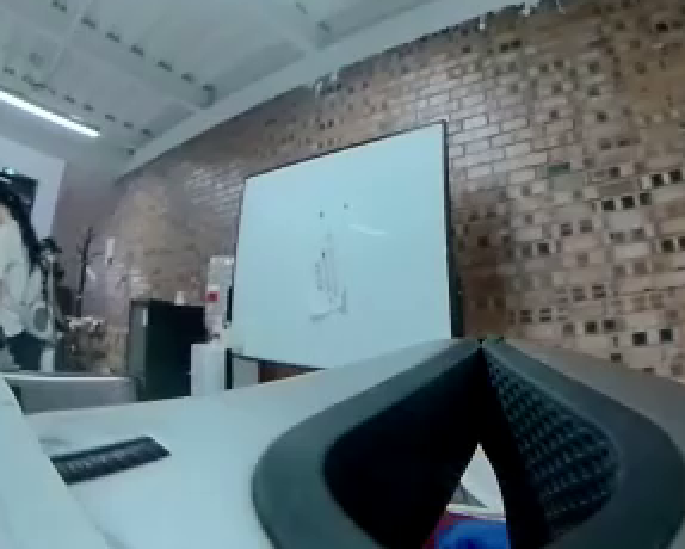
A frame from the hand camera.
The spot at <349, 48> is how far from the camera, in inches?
86.4
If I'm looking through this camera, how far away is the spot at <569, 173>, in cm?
121.1
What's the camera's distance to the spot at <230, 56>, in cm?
297.2
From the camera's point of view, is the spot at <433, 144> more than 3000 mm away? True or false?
False
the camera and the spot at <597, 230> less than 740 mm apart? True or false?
False
